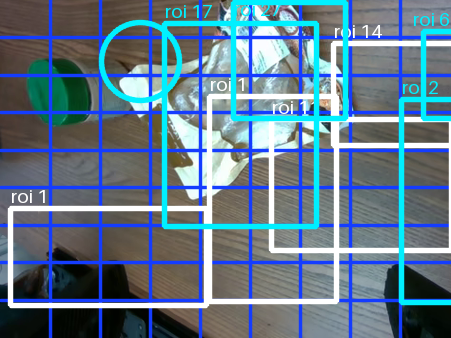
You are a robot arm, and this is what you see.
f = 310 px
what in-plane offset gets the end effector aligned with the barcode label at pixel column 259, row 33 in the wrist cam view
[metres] left by 0.005m / up by 0.064m
